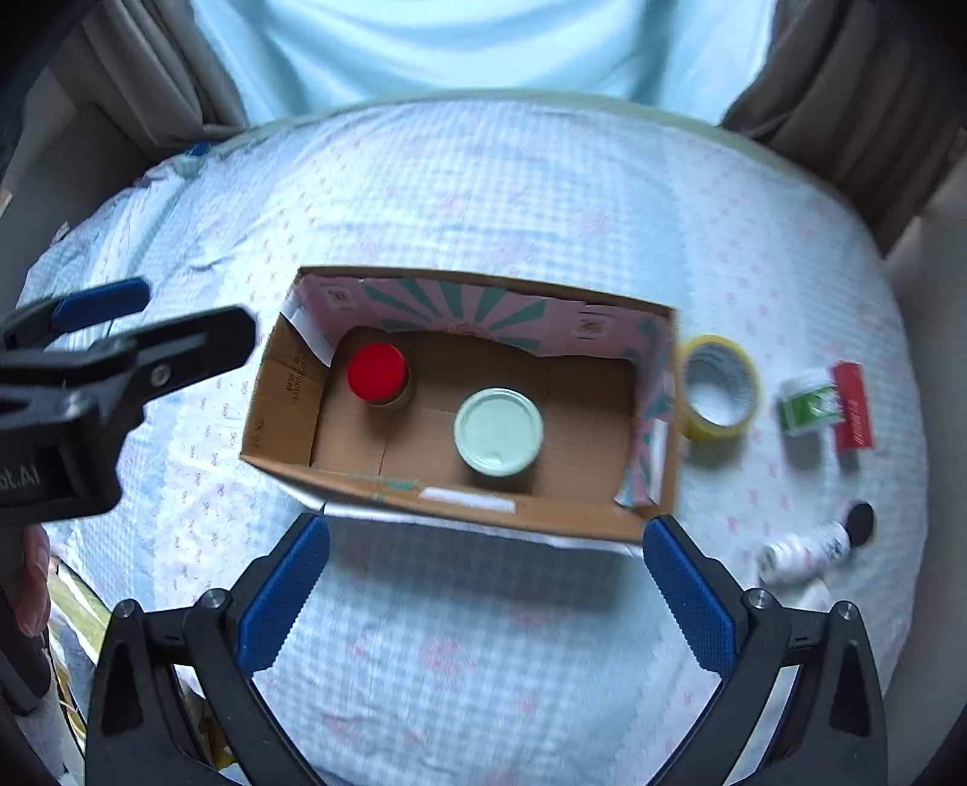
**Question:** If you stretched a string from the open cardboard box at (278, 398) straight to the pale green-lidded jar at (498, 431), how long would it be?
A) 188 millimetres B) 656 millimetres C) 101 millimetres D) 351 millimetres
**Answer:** A

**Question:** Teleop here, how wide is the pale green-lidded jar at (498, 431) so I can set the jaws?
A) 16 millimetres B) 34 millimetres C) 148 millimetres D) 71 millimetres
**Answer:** D

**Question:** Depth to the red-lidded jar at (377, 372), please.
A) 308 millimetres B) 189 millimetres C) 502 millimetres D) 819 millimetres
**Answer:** A

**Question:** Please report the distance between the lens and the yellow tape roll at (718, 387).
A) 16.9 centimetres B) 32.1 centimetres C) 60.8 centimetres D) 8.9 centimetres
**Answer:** B

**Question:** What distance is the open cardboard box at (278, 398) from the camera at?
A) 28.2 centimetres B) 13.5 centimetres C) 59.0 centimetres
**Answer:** A

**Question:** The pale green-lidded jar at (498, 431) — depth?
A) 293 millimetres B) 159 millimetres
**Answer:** A

